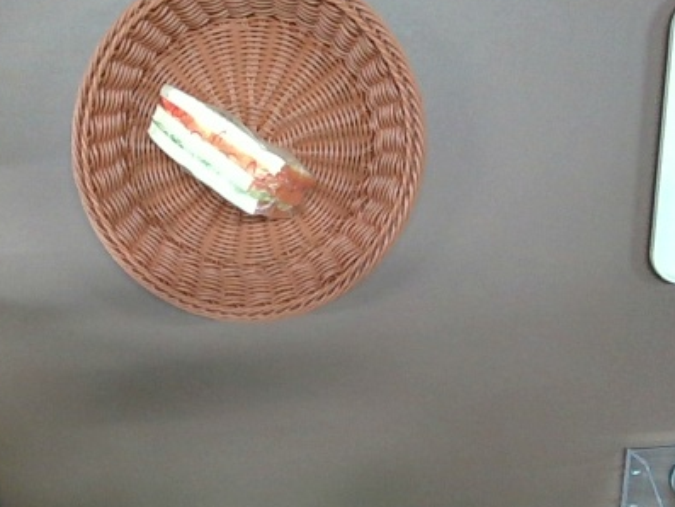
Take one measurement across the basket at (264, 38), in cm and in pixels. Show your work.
True size: about 28.9 cm
Opposite edges: (73, 138), (424, 138)
Size in pixels = 424 - 73 = 351 px
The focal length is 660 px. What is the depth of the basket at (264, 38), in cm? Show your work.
Distance = focal length * true size / size in pixels = 660 * 28.9 / 351 = 54.3 cm
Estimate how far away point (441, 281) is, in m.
0.636
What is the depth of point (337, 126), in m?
0.578
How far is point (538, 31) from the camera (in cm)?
57.1
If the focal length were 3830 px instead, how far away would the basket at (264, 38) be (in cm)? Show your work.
Distance = focal length * true size / size in pixels = 3830 * 28.9 / 351 = 315.3 cm
